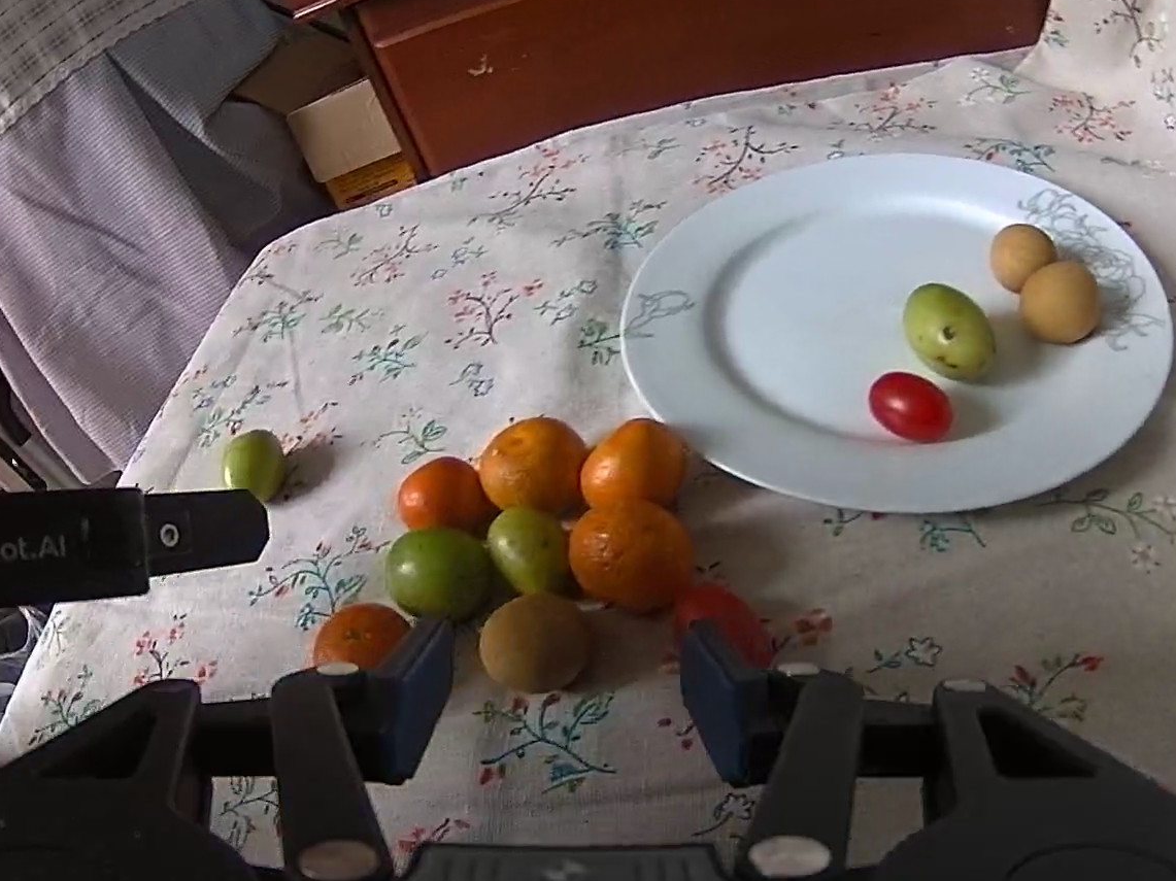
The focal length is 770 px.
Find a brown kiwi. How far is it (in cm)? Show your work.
Position in the image: (535, 641)
Edge pixels: (478, 644), (594, 644)
Apparent span = 594 - 478 = 116 px
Real span ≈ 3.1 cm
Depth = focal length * real span / apparent span = 770 * 3.1 / 116 = 20.6 cm
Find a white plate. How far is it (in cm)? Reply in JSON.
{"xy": [780, 340], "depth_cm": 26.7}
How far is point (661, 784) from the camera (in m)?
0.175
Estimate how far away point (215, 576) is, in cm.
28.5
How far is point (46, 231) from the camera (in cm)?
53.7
